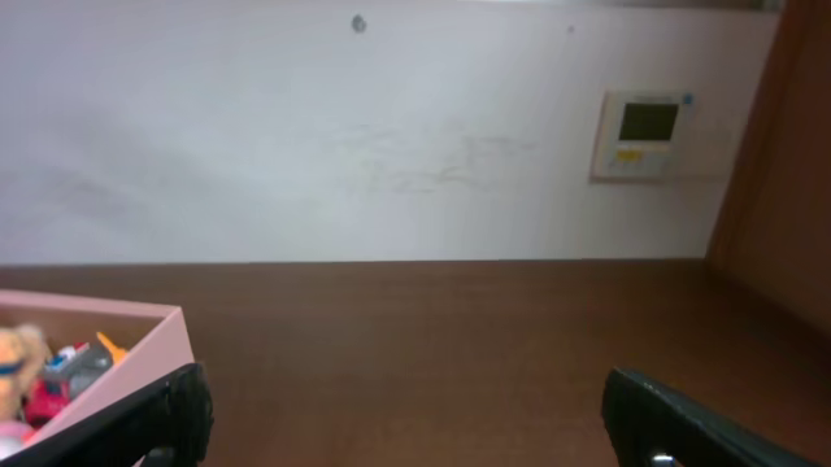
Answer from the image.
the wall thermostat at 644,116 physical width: 122 millimetres.
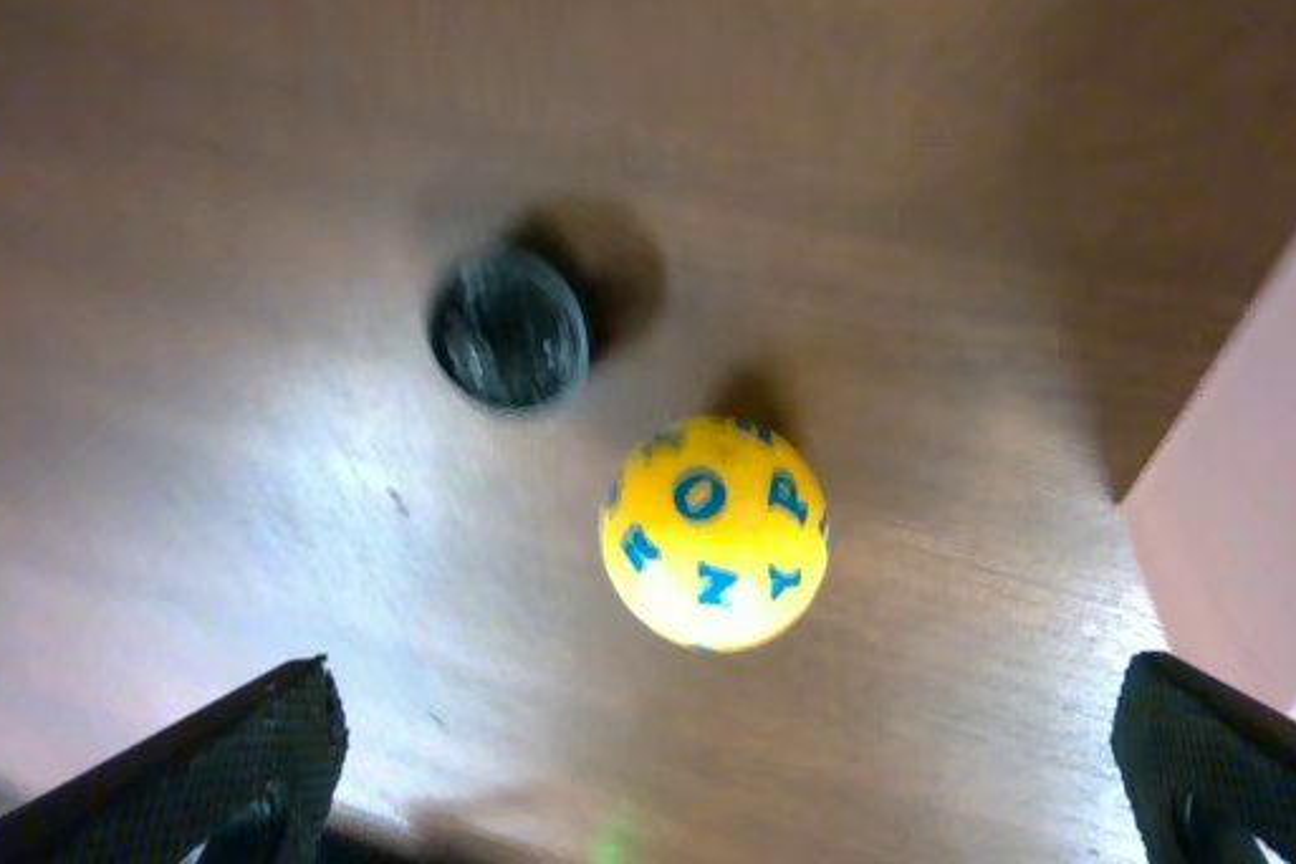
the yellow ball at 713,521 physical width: 62 millimetres.
